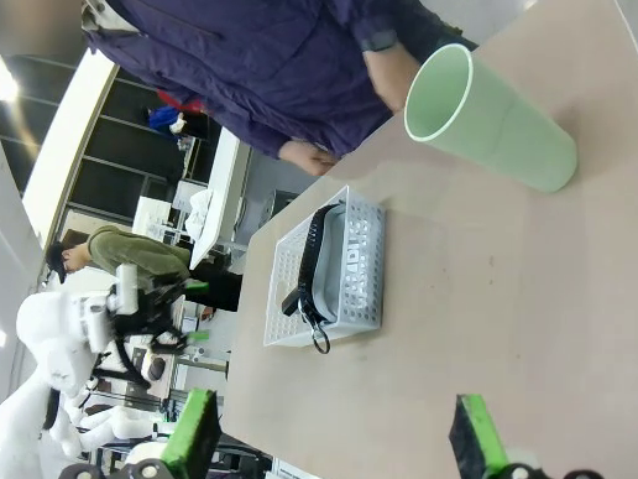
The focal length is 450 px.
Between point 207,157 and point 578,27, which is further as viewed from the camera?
point 207,157

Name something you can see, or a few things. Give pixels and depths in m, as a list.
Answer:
- cup (486,119): 0.314 m

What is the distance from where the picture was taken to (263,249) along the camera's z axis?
1.127m

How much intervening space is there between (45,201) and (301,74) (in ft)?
15.797

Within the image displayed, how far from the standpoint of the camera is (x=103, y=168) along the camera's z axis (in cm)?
493.7

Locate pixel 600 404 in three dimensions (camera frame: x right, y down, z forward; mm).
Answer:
(229, 128, 297)

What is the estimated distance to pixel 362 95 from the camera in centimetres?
73.1

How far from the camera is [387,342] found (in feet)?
1.878

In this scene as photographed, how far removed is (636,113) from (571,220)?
0.386 ft

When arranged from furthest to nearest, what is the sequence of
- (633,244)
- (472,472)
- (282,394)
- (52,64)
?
1. (52,64)
2. (282,394)
3. (633,244)
4. (472,472)

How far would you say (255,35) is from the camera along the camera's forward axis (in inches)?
24.99

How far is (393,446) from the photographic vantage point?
0.497 metres

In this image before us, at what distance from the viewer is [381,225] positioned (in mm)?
649

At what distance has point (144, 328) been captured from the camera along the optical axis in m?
0.659

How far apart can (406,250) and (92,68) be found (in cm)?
546.2

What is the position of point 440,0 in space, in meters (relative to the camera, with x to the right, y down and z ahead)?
(0.622, -1.215, 2.017)

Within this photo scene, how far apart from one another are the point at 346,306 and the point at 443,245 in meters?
0.150

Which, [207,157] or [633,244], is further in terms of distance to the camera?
[207,157]
